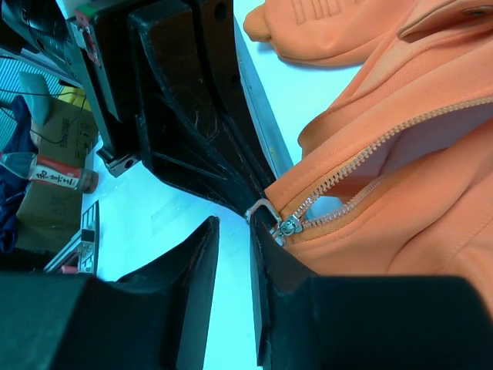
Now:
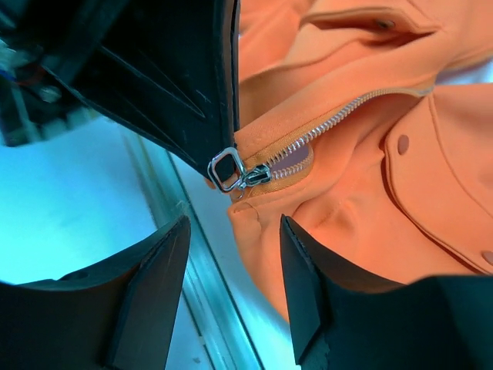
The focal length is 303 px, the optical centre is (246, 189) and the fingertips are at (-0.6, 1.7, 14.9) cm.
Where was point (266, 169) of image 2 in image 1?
[294, 219]
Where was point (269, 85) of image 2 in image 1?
[322, 128]
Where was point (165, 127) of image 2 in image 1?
[217, 189]
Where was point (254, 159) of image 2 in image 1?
[286, 209]
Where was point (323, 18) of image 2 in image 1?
[408, 31]
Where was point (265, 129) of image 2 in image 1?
[291, 182]
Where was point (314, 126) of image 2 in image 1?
[334, 173]
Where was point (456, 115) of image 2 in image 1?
out of view
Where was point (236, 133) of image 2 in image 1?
[267, 189]
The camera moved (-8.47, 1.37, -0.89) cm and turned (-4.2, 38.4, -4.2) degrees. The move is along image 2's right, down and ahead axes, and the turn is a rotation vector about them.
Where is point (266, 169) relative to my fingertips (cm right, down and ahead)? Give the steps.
Match in image 1: (294, 219)
Lens distortion: small
Without the rotation = (294, 219) rotated by (4.2, -38.4, 4.2) degrees = (74, 194)
Disparity in x = 74 − 266 = -192 px
Pixels from centre = 74 − 246 = -172 px
Depth = (focal length × move right − pixels from centre × move ahead) ÷ disparity = (303 × (-8.47) − (-172) × (-0.89)) ÷ (-192) = (-2566.41 − 153.08) ÷ (-192) = -2719.49 ÷ (-192) = 14.2 cm
Right of the camera = (x − centre x) × depth ÷ focal length = (266 − 246) × 14.2 ÷ 303 = 0.9 cm
Down from the camera = (y − centre y) × depth ÷ focal length = (169 − 189) × 14.2 ÷ 303 = -0.9 cm
Offset = (right, down, depth) − fingertips = (0.9, -0.9, 14.2) − (-0.6, 1.7, 14.9) = (1.5, -2.6, -0.7) cm
Would the fingertips close on that exact spot? no
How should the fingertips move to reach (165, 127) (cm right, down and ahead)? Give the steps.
Match in image 1: (217, 189)
Lens distortion: small
Without the rotation = (217, 189) rotated by (4.2, -38.4, 4.2) degrees = (-45, 149)
Disparity in x = -45 − 165 = -210 px
Pixels from centre = -45 − 246 = -291 px
Depth = (focal length × move right − pixels from centre × move ahead) ÷ disparity = (303 × (-8.47) − (-291) × (-0.89)) ÷ (-210) = (-2566.41 − 258.99) ÷ (-210) = -2825.4 ÷ (-210) = 13.5 cm
Right of the camera = (x − centre x) × depth ÷ focal length = (165 − 246) × 13.5 ÷ 303 = -3.6 cm
Down from the camera = (y − centre y) × depth ÷ focal length = (127 − 189) × 13.5 ÷ 303 = -2.8 cm
Offset = (right, down, depth) − fingertips = (-3.6, -2.8, 13.5) − (-0.6, 1.7, 14.9) = (-3.0, -4.5, -1.4) cm
Would the fingertips close on that exact spot? no
